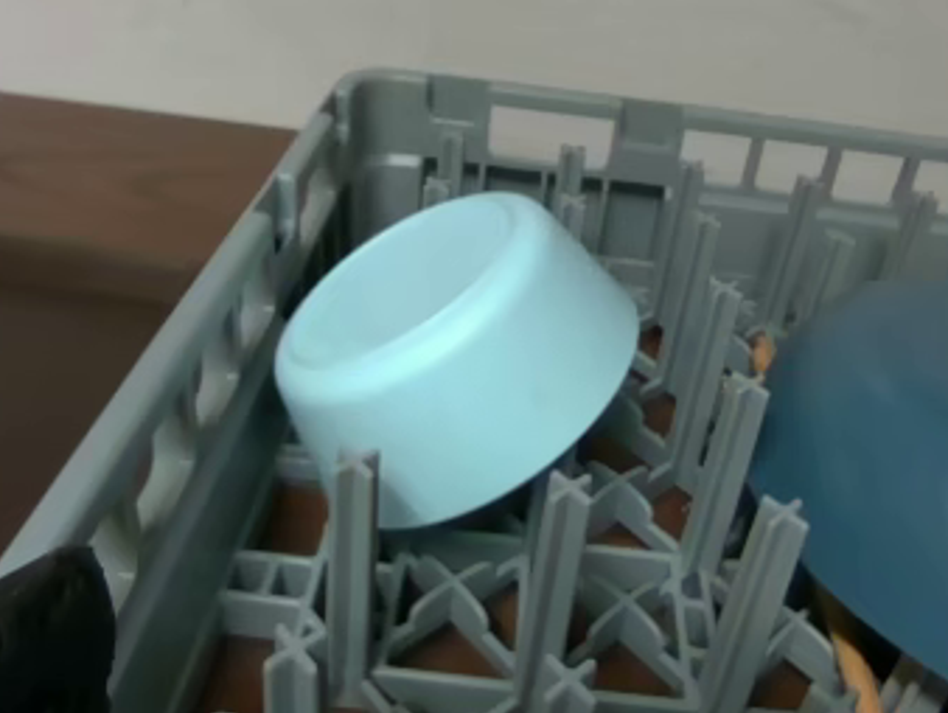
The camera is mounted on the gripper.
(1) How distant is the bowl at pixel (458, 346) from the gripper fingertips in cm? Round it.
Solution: 15 cm.
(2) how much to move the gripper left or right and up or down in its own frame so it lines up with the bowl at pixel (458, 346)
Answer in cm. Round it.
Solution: 2 cm left, then 4 cm down.
